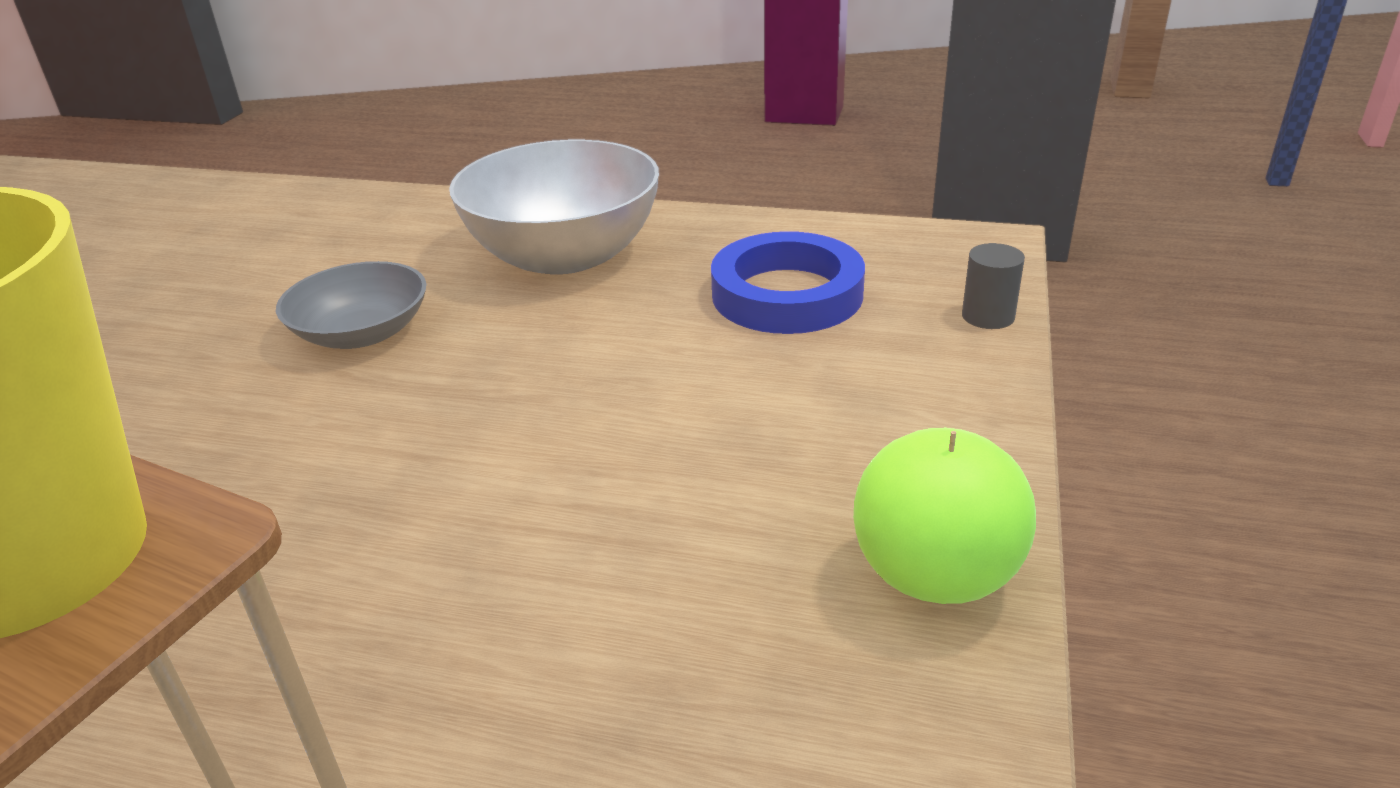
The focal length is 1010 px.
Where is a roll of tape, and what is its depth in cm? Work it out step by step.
Position in the image: (787, 305)
Opposite edges: (711, 282), (863, 282)
Size in the image = 863 - 711 = 152 px
Physical size ≈ 10.6 cm
Depth = focal length × physical size / size in the image = 1010 × 10.6 / 152 = 70.4 cm
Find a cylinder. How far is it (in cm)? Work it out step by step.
Position in the image: (992, 285)
Opposite edges: (986, 328), (998, 243)
Size in the image = √((998 - 986)² + (328 - 243)²) = 86 px
Physical size ≈ 5.7 cm
Depth = focal length × physical size / size in the image = 1010 × 5.7 / 86 = 66.9 cm
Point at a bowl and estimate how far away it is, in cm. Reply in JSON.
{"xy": [557, 195], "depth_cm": 84.2}
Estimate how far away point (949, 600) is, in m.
0.460
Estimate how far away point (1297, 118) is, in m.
2.440
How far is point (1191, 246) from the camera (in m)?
2.297
